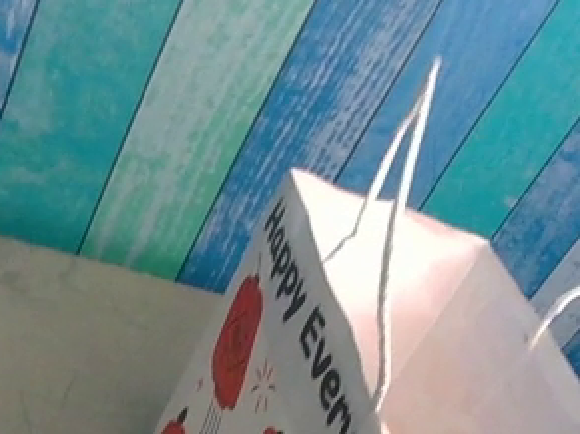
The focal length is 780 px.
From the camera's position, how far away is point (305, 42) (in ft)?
2.105

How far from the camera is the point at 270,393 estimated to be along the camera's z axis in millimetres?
297

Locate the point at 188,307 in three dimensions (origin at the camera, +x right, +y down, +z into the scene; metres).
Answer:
(-0.090, 0.081, 0.685)

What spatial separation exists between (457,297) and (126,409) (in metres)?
0.278

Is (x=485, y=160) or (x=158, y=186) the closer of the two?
(x=158, y=186)

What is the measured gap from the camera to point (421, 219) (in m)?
0.375

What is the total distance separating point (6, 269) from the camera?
61.3cm

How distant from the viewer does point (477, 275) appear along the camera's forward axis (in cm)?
37.3

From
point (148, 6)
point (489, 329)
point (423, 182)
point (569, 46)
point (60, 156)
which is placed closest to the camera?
point (489, 329)

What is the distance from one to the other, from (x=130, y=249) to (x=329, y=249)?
0.378 meters

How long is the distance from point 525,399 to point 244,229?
0.430m

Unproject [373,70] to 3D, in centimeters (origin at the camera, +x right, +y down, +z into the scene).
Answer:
(7.0, -12.0, 66.8)

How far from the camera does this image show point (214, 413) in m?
0.346

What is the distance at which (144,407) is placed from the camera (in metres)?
0.557

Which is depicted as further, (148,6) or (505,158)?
(505,158)

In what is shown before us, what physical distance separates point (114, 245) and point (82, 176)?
74 millimetres

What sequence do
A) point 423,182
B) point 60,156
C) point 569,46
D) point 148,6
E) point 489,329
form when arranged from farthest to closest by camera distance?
point 423,182
point 569,46
point 60,156
point 148,6
point 489,329

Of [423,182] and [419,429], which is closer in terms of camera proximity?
[419,429]

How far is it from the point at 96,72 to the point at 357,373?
1.444 feet

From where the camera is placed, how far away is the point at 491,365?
1.133 ft

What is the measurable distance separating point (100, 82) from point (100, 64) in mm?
14

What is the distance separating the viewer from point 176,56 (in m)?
0.623

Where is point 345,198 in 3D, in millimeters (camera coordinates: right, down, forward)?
(25, -8, 359)
